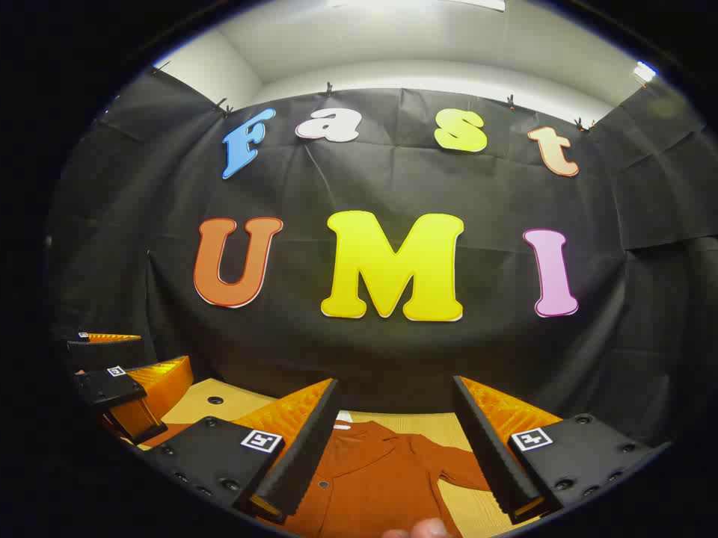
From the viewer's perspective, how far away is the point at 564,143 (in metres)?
0.598

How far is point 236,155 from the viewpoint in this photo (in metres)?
0.731

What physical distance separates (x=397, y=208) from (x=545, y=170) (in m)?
0.618

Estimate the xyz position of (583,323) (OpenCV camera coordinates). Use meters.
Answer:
(0.718, 0.203, 0.499)

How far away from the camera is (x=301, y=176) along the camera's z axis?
69.5 cm

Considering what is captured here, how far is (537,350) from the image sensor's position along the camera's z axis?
52.4cm

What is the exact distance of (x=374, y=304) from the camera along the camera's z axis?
1.948ft

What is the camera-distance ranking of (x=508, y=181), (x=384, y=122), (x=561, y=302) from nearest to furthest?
(x=561, y=302) → (x=508, y=181) → (x=384, y=122)

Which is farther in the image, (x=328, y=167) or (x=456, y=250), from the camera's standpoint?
(x=328, y=167)

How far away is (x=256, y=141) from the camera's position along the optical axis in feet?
2.423

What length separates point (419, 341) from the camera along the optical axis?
1.857ft

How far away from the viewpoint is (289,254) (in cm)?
65.0

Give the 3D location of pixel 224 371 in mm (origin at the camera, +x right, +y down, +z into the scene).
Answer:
(-494, 397, 679)

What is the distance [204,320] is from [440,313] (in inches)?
28.67

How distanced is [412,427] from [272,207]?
0.839 m

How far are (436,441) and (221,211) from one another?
1004 mm

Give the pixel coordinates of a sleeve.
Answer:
[452, 465]

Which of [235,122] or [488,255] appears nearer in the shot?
[488,255]
